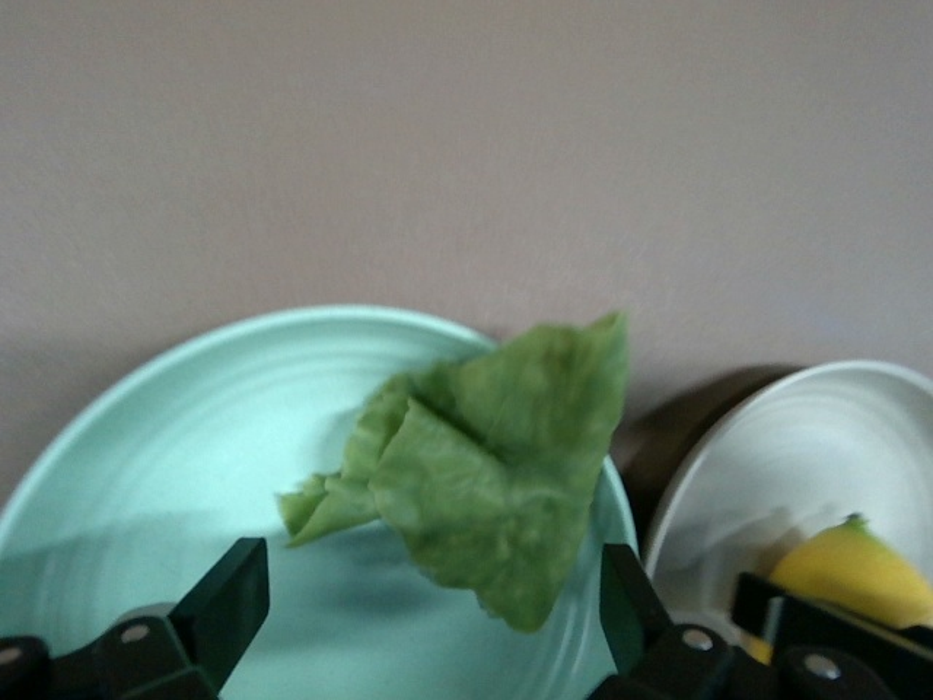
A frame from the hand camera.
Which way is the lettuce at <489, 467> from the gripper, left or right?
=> right
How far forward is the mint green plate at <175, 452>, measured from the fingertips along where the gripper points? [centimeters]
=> 1.0 centimeters
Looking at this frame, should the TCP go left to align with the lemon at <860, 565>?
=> no
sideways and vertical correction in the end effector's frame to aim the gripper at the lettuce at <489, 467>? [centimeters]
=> 1.6 centimeters to the right / 2.5 centimeters up
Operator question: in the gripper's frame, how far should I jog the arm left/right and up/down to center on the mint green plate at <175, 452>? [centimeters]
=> 8.0 centimeters to the left / 3.2 centimeters up
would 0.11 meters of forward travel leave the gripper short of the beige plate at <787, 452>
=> no
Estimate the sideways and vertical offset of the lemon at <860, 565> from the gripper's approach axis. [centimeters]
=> 17.0 centimeters to the right / 2.9 centimeters down
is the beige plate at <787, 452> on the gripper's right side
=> yes
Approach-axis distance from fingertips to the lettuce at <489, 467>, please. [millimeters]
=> 19 millimeters
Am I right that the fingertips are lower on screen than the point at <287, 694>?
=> no
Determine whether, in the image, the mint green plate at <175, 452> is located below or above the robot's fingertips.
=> above
